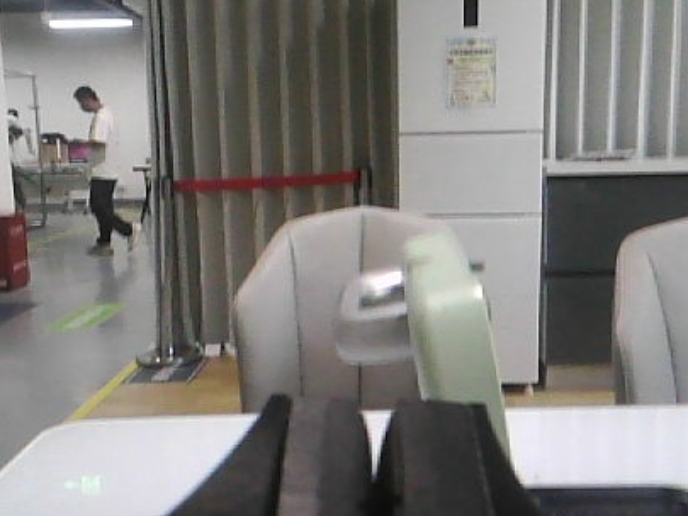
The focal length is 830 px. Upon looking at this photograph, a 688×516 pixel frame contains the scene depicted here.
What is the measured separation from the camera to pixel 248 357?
1598 millimetres

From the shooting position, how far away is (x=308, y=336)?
5.539ft

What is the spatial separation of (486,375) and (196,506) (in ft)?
0.856

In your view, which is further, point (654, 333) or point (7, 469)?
point (654, 333)

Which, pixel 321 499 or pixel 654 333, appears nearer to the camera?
pixel 321 499

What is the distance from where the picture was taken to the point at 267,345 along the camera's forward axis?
5.327 feet

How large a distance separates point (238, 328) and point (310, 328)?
15.9cm

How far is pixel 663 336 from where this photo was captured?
4.518 ft

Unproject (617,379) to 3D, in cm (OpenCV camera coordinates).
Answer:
(43.8, 19.4, 132.4)

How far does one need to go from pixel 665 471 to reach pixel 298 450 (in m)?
0.736

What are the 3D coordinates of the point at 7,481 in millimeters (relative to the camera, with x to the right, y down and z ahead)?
(-305, 203, 776)

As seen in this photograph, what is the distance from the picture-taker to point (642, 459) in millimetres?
784

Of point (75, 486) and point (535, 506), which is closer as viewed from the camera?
point (535, 506)

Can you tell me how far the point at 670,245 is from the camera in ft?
4.704

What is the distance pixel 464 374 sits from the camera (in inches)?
13.26

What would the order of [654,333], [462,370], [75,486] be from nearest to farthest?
[462,370]
[75,486]
[654,333]

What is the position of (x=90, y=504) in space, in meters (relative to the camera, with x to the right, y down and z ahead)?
(-0.215, 0.211, 0.723)

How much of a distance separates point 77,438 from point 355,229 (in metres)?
0.944

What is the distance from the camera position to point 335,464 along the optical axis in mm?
102

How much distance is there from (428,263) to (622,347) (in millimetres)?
997

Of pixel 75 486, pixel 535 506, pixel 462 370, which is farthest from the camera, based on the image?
pixel 75 486

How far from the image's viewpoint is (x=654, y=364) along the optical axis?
134.4 cm

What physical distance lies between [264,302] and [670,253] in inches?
29.48
